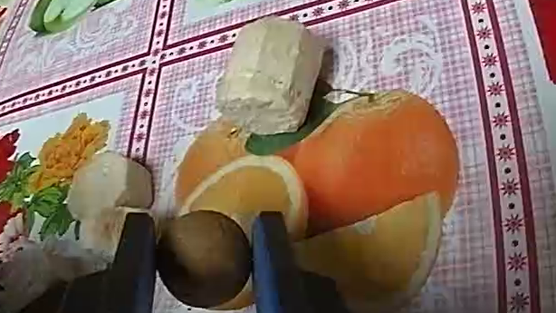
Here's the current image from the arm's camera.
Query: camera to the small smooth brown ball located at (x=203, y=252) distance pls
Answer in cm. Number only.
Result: 11.4
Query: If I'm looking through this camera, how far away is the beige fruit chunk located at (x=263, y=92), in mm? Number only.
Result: 148
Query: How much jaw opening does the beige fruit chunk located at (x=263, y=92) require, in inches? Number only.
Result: 1.0
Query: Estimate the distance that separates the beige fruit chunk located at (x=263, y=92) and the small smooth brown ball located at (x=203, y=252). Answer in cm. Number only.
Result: 5.0
